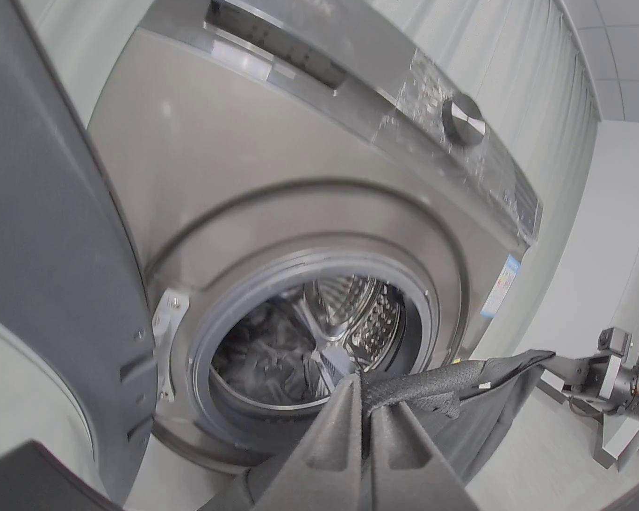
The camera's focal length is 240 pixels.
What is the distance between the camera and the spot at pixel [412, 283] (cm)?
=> 27.1 cm
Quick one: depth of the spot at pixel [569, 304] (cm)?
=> 147.4 cm
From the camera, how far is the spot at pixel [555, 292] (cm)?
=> 161.7 cm
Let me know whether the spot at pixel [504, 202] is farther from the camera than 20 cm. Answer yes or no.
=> yes
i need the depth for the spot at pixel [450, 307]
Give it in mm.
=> 321 mm
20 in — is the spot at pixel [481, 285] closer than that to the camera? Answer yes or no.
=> yes
